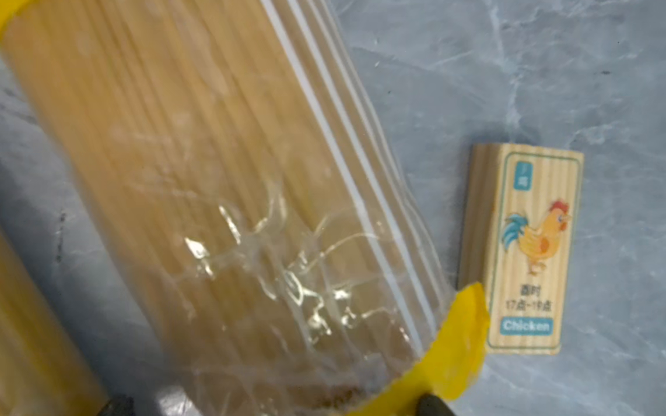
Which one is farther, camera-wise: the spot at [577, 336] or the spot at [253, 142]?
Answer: Between the spot at [577, 336] and the spot at [253, 142], the object deeper in the scene is the spot at [577, 336].
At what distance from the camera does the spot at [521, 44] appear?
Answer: From the look of it, the spot at [521, 44] is 13.9cm from the camera.
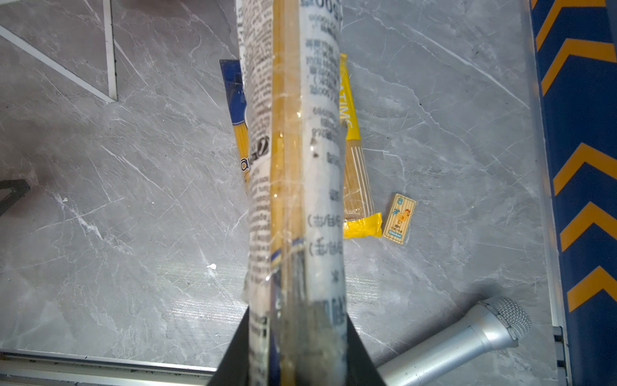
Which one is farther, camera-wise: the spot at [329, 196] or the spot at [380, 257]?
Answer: Between the spot at [329, 196] and the spot at [380, 257], the object deeper in the scene is the spot at [380, 257].
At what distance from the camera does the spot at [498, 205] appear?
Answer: From the look of it, the spot at [498, 205] is 31.2cm from the camera.
